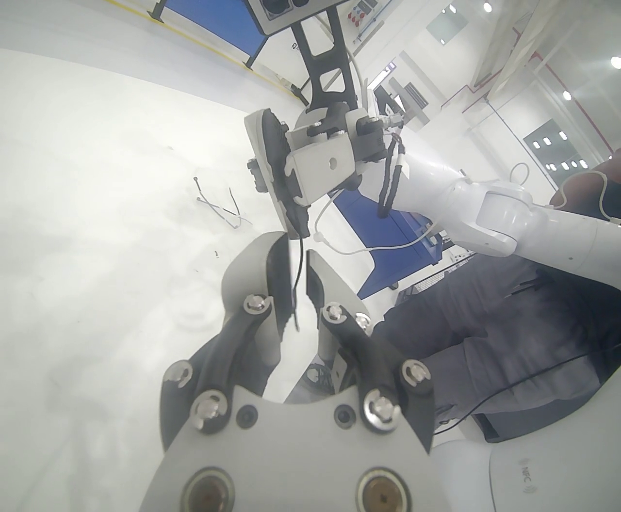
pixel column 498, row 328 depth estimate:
584mm
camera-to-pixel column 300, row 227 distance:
109mm
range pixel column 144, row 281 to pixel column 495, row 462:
447mm
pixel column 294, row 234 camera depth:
112mm
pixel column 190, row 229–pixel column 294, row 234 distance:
266mm
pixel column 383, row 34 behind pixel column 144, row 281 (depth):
3249mm
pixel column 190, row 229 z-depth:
327mm
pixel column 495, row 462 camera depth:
239mm
